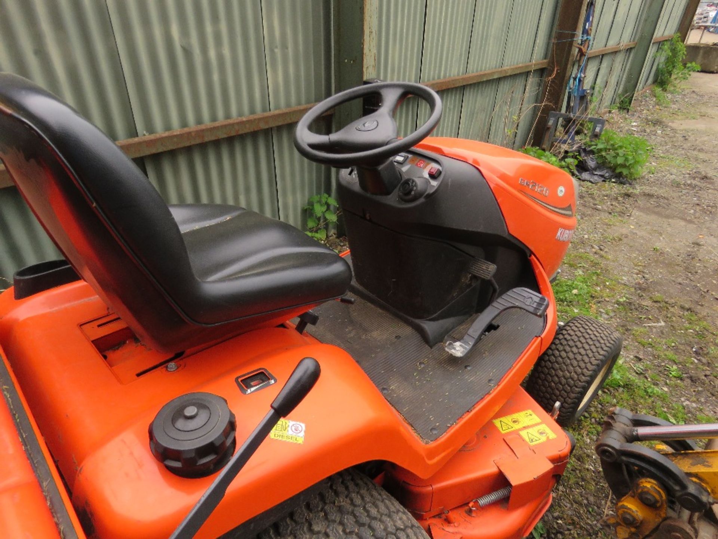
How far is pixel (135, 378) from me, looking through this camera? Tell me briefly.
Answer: Roughly 39.4 inches.
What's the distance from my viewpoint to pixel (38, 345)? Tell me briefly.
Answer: Somewhere near 40.7 inches.
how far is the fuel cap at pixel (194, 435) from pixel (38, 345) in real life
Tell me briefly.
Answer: Roughly 15.1 inches.
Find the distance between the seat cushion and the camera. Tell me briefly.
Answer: Around 45.8 inches.
